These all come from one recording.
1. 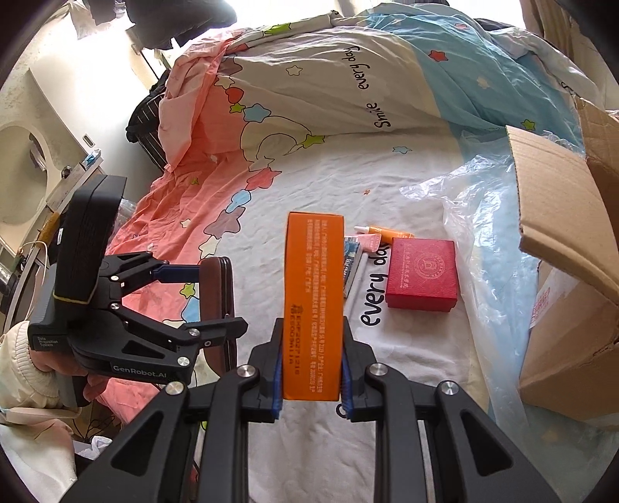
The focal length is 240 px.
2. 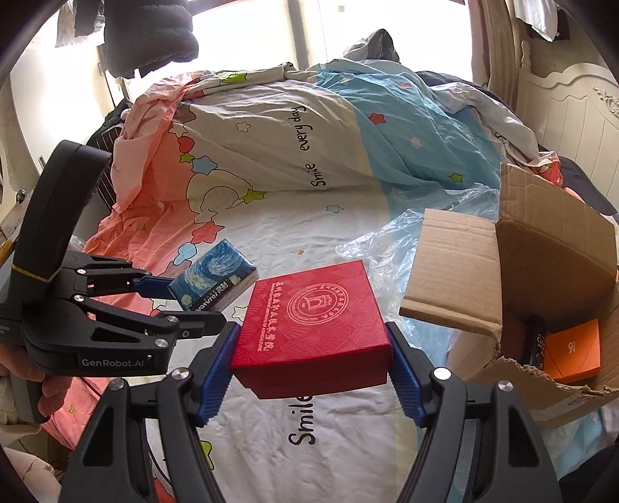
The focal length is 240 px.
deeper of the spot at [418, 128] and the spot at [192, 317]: The spot at [418, 128]
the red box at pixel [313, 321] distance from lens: 10.5 centimetres
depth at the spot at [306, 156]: 46.5 centimetres
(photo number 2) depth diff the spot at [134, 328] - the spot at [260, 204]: -42.3 centimetres
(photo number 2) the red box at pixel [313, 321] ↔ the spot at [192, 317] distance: 8.6 centimetres
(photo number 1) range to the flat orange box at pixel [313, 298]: 8.8 centimetres
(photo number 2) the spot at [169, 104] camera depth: 41.6 centimetres
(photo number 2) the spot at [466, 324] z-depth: 12.0 centimetres
